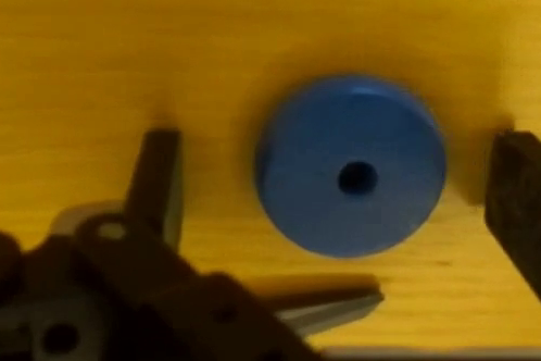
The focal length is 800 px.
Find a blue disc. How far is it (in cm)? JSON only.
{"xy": [353, 221], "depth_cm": 15.9}
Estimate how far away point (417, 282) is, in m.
0.176
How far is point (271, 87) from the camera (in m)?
0.159
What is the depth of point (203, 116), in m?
0.160
